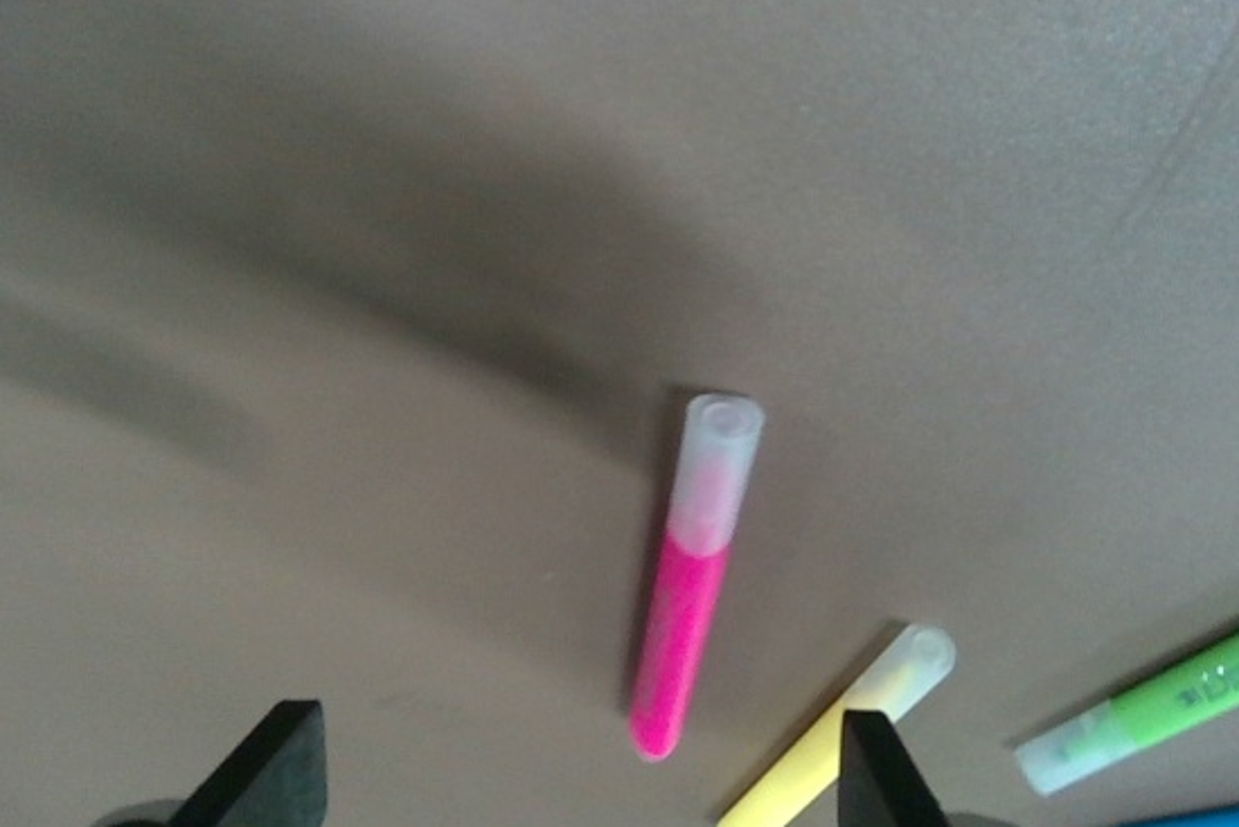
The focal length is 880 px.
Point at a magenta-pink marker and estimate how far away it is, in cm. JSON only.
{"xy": [724, 422], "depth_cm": 17.7}
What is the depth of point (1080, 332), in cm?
16.9
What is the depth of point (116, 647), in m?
0.242
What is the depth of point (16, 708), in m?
0.264
